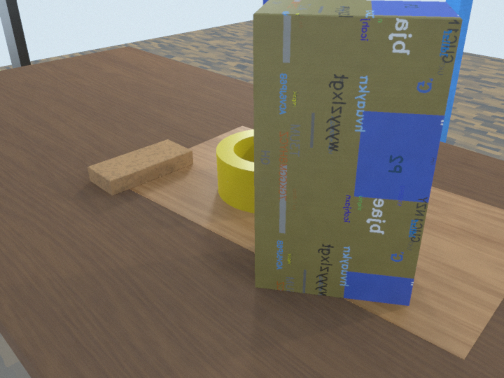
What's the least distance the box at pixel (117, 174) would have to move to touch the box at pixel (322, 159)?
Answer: about 0.182 m
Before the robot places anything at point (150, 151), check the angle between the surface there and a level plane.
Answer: about 0 deg
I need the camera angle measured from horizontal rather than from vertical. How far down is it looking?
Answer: about 29 deg
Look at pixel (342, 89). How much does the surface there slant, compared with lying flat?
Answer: about 90 deg
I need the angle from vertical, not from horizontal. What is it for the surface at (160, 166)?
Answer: about 1 deg
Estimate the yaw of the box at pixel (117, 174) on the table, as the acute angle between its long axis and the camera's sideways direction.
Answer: about 44 deg
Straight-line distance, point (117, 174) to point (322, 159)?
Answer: about 0.284 m
